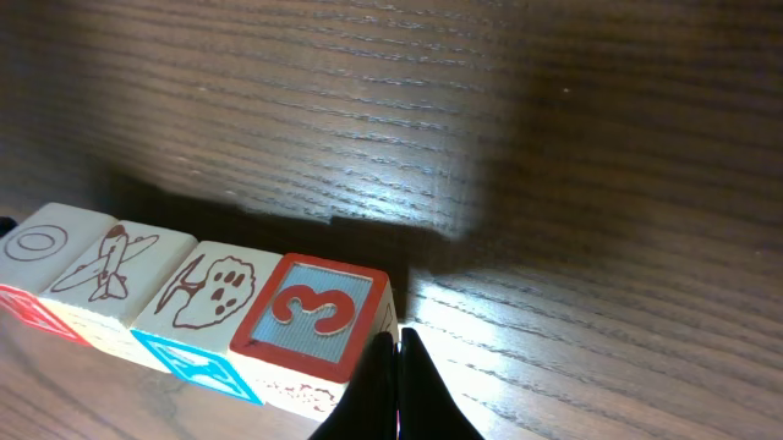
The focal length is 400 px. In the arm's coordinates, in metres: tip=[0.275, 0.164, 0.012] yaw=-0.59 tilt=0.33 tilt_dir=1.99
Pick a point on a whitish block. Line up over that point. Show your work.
Whitish block: at (47, 242)
Going straight down, the gripper lands at: (410, 315)
Offset right in the picture ≈ -0.109 m
Offset up in the picture ≈ 0.019 m
Picture right, in the arm's axes = (cos(yaw), sin(yaw)) = (cos(-0.59), sin(-0.59)) = (0.831, -0.556)
Picture up, in the arm's axes = (-sin(yaw), cos(yaw)) = (0.556, 0.831)
Move = offset right × picture right + offset up × picture up = -0.109 × (0.831, -0.556) + 0.019 × (0.556, 0.831) = (-0.080, 0.076) m
Target = tip + move = (0.275, 0.164) + (-0.080, 0.076) = (0.195, 0.240) m
Length of the move = √((-0.080)² + 0.076²) = 0.110 m
Lined up to begin with (within 0.02 m)? 0.110 ≥ 0.02, so no
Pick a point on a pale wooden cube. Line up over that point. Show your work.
Pale wooden cube: at (102, 292)
Going straight down, the gripper lands at: (410, 315)
Offset right in the picture ≈ -0.078 m
Offset up in the picture ≈ 0.010 m
Picture right, in the arm's axes = (cos(yaw), sin(yaw)) = (cos(-0.59), sin(-0.59)) = (0.831, -0.556)
Picture up, in the arm's axes = (-sin(yaw), cos(yaw)) = (0.556, 0.831)
Move = offset right × picture right + offset up × picture up = -0.078 × (0.831, -0.556) + 0.010 × (0.556, 0.831) = (-0.059, 0.052) m
Target = tip + move = (0.275, 0.164) + (-0.059, 0.052) = (0.216, 0.216) m
Length of the move = √((-0.059)² + 0.052²) = 0.079 m
Lined up to begin with (within 0.02 m)? 0.079 ≥ 0.02, so no
